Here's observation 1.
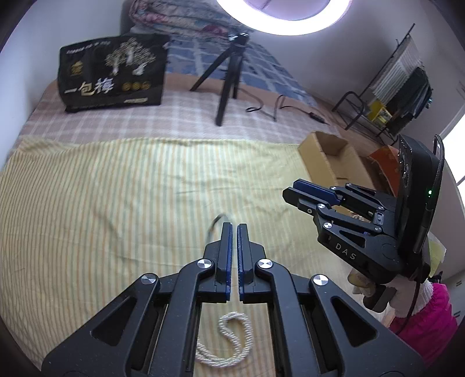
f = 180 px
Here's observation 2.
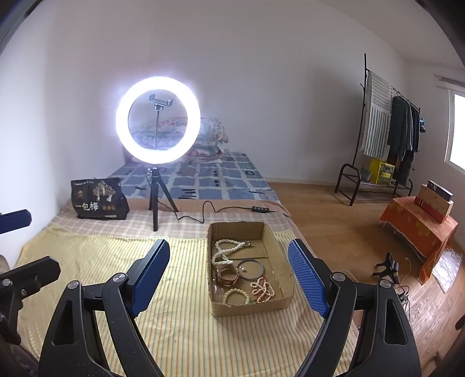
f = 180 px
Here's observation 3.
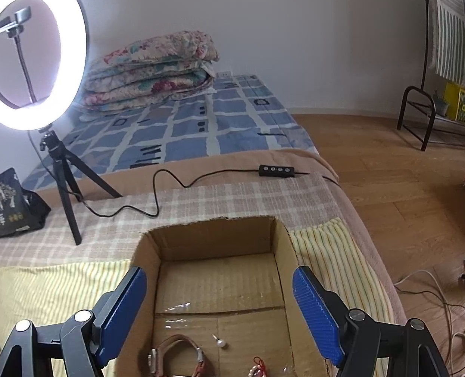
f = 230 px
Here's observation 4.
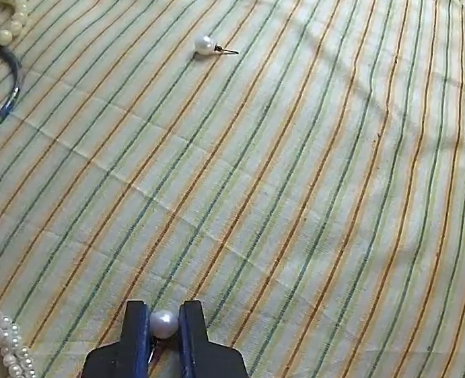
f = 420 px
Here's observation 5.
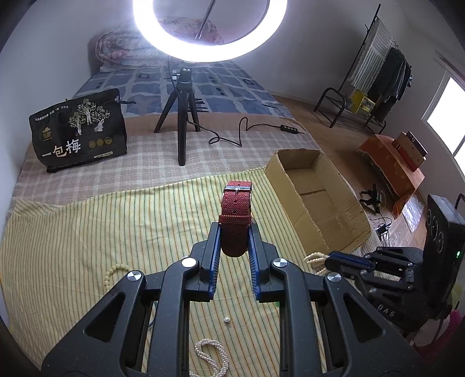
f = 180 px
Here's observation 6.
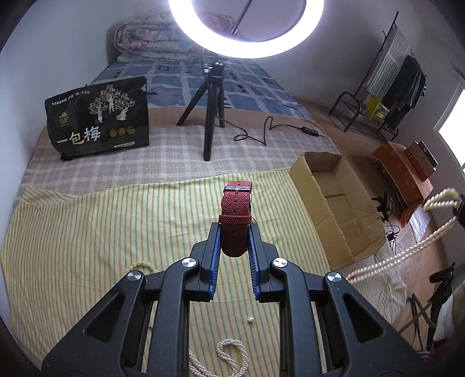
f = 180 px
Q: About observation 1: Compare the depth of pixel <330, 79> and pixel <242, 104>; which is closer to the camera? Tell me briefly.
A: Pixel <242, 104>, it seems.
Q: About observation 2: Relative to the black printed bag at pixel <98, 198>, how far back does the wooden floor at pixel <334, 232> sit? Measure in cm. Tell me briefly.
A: By about 60.5 centimeters.
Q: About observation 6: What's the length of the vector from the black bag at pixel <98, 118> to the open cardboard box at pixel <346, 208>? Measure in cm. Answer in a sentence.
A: The distance is about 59.4 centimeters.
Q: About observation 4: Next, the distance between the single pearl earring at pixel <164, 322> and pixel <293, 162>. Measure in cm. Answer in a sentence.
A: That's roughly 7.3 centimeters.
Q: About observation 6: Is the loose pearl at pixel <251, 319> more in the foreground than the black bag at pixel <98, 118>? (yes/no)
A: yes
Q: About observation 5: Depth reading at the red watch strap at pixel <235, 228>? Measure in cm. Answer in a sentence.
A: The depth is 11.4 centimeters.
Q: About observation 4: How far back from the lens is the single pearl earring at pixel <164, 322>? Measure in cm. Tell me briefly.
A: Close to 11.6 centimeters.
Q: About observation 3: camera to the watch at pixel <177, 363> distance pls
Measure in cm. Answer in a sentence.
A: Its depth is about 18.3 centimeters.
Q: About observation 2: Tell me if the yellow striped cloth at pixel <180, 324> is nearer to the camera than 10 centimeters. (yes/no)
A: no
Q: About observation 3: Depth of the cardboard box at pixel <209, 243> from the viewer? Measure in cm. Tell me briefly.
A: Somewhere near 27.8 centimeters.
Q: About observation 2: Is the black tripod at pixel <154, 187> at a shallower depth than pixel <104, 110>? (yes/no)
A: yes
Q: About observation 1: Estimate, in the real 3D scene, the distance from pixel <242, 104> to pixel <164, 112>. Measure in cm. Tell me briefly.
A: Looks like 20.8 centimeters.
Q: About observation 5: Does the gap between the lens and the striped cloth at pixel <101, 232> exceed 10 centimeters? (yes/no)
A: yes
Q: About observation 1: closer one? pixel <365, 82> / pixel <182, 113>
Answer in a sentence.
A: That would be pixel <182, 113>.
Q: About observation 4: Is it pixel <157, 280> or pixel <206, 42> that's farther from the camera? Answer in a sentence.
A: That would be pixel <206, 42>.
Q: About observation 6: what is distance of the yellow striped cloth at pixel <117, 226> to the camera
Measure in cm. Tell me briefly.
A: Roughly 23.4 centimeters from the viewpoint.
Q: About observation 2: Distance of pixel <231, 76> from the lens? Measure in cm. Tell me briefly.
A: 145.3 centimeters, roughly.
